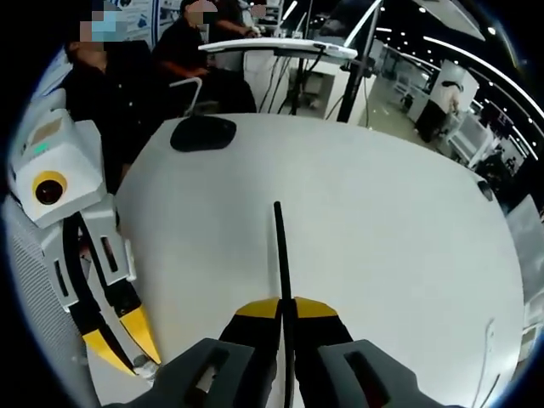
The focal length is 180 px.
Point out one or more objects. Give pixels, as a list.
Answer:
- black cable (282, 246)

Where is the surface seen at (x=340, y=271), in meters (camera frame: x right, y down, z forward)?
(0.054, 0.054, 0.150)

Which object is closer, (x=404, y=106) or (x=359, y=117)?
(x=359, y=117)

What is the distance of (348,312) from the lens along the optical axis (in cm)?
12.9

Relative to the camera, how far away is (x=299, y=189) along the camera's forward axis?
0.20m

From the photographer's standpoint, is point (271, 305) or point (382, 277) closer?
point (271, 305)

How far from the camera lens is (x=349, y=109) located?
1.371 ft

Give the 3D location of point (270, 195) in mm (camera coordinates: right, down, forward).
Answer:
(-10, -17, 189)

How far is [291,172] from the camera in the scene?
0.700 ft

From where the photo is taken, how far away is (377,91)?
10.110ft

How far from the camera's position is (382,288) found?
0.14 m

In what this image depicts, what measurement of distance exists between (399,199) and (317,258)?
6.22 inches

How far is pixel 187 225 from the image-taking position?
0.520ft

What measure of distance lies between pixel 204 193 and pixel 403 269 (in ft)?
0.76

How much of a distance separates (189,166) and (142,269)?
0.14 m

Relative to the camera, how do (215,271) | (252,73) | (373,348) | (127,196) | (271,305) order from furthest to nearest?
(252,73) > (127,196) > (215,271) > (271,305) > (373,348)

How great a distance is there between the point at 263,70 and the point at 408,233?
1.65m

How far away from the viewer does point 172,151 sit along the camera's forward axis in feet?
0.71
